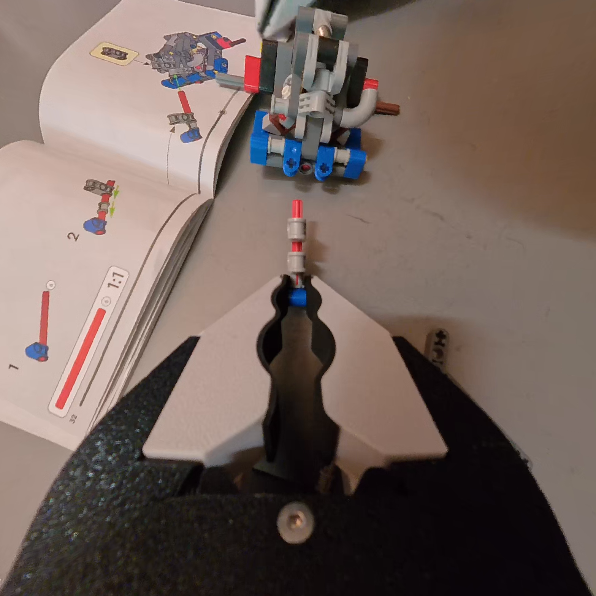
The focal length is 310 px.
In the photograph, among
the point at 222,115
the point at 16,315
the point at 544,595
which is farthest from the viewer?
the point at 222,115

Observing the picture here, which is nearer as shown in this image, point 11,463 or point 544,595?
point 544,595

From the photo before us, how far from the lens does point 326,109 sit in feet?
0.45

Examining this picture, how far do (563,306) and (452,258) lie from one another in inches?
2.23

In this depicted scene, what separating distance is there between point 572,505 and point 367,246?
0.466ft

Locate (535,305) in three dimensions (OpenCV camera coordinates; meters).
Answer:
(0.116, 0.004, 0.148)

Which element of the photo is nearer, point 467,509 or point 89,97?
point 467,509

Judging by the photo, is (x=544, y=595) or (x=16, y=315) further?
(x=16, y=315)

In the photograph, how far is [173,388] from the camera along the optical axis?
7.8 cm

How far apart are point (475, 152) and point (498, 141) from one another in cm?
1.6

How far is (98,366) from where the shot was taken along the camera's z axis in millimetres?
137

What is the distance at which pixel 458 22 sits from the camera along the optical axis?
0.667 feet

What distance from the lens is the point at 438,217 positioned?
164 mm

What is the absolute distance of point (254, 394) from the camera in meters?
0.08

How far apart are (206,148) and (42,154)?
0.275 ft

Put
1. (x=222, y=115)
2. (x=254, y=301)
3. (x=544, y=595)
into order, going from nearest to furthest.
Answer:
1. (x=544, y=595)
2. (x=254, y=301)
3. (x=222, y=115)

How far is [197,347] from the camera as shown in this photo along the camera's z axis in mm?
92

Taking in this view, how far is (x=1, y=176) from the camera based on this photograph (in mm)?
151

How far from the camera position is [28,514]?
0.409 feet

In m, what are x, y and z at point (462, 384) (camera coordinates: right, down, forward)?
(0.075, 0.040, 0.138)

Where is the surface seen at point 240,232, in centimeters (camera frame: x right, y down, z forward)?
(-3.0, -3.4, 16.3)

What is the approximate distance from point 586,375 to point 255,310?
6.05 inches
